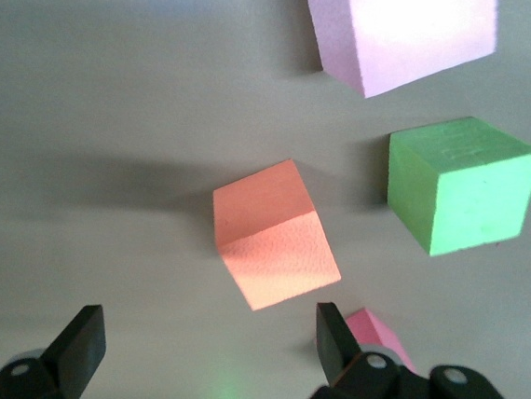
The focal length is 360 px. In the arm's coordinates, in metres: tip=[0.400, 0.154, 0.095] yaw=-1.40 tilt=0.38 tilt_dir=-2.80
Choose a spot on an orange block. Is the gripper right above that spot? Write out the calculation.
Orange block: at (275, 245)
Spot straight below the gripper: (208, 213)
Gap right in the picture ≈ 0.037 m
Gap up in the picture ≈ -0.003 m
Picture right, in the arm's axes = (cos(yaw), sin(yaw)) = (cos(-1.40), sin(-1.40)) = (0.170, -0.985)
Picture up, in the arm's axes = (-sin(yaw), cos(yaw)) = (0.985, 0.170)
Move = gap right · picture right + gap up · picture up = 0.037 · (0.170, -0.985) + (-0.003) · (0.985, 0.170) = (0.003, -0.037) m
New position = tip + move = (0.400, 0.154) + (0.003, -0.037) = (0.403, 0.117) m
Distance to move = √(0.003² + (-0.037)²) = 0.037 m
Lined up (within 0.02 m)? 0.037 ≥ 0.02, so no
